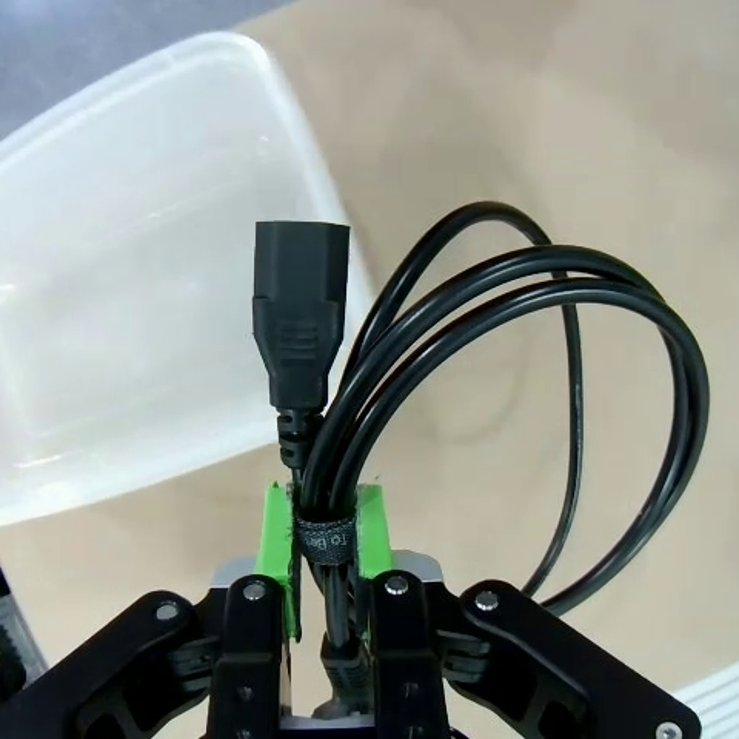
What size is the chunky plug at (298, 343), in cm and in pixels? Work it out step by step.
True size ≈ 6.3 cm
Edge pixels: (294, 477), (302, 222)
Size in the image = √((302 - 294)² + (477 - 222)²) = 255 px
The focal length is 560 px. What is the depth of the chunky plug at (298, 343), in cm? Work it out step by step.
Distance from the camera = focal length · true size / size in the image = 560 · 6.3 / 255 = 13.8 cm
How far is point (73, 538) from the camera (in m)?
0.413
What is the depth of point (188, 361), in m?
0.378
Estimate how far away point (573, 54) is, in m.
0.323
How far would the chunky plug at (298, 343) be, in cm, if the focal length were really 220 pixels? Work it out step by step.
Distance from the camera = focal length · true size / size in the image = 220 · 6.3 / 255 = 5.4 cm
